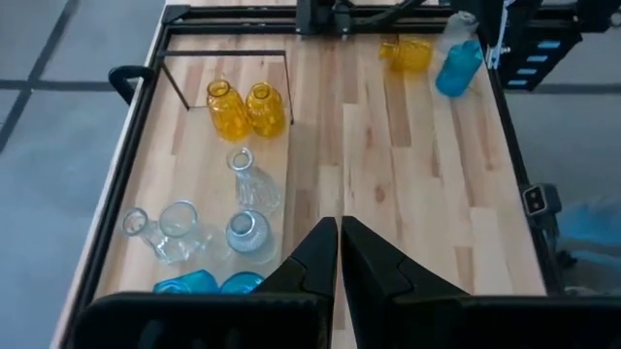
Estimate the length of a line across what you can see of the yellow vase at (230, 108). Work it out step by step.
True span ≈ 5.5 cm
Endpoints: (211, 115), (244, 104)
Span in pixels = √((244 − 211)² + (115 − 104)²) = 35 px
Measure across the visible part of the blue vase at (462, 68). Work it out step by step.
True span ≈ 6.2 cm
Endpoints: (445, 60), (474, 74)
Span in pixels = √((474 − 445)² + (74 − 60)²) = 32 px
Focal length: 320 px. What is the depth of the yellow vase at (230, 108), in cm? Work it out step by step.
Depth = focal length × true span ÷ span in pixels = 320 × 5.5 ÷ 35 = 50.3 cm
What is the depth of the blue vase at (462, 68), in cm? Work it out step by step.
Depth = focal length × true span ÷ span in pixels = 320 × 6.2 ÷ 32 = 62.0 cm
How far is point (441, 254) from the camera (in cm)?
52.2
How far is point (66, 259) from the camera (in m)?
1.386
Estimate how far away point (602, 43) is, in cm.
189.5
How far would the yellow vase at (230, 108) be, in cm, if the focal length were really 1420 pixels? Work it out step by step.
Depth = focal length × true span ÷ span in pixels = 1420 × 5.5 ÷ 35 = 223.1 cm
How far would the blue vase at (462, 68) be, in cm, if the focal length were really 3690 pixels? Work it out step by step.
Depth = focal length × true span ÷ span in pixels = 3690 × 6.2 ÷ 32 = 714.9 cm
